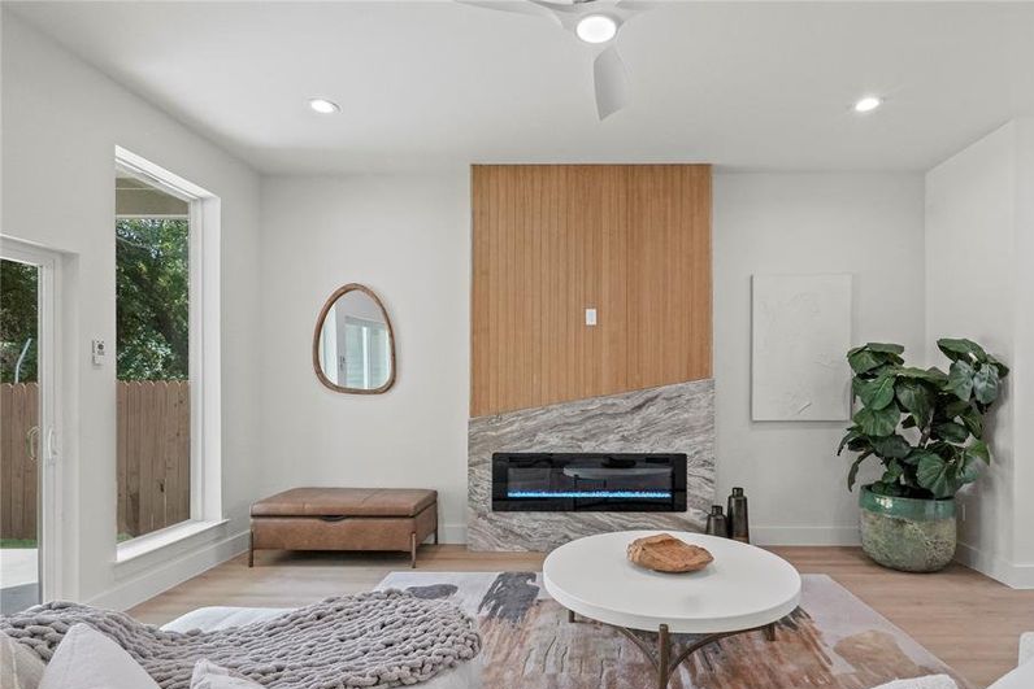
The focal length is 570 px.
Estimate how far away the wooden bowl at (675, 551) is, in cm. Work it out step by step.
Edges: (628, 545), (709, 564)
True span ≈ 34.4 cm
Span in the image = √((709 − 628)² + (564 − 545)²) = 83 px
Distance = focal length × true span ÷ span in the image = 570 × 34.4 ÷ 83 = 236.2 cm
